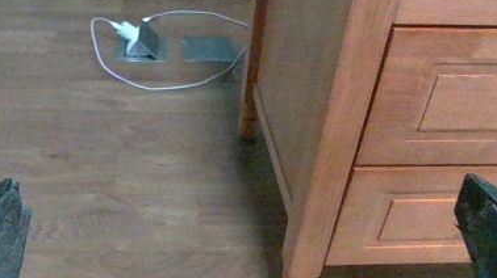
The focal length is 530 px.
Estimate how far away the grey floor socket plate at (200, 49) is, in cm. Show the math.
Actual size ≈ 11.6 cm
Edge pixels: (184, 49), (233, 49)
Size in the image = 233 − 184 = 49 px
Distance from the camera = focal length × actual size ÷ size in the image = 530 × 11.6 ÷ 49 = 125.5 cm
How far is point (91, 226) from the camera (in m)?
0.79
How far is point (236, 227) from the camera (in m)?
0.79
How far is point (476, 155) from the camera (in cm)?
50.0
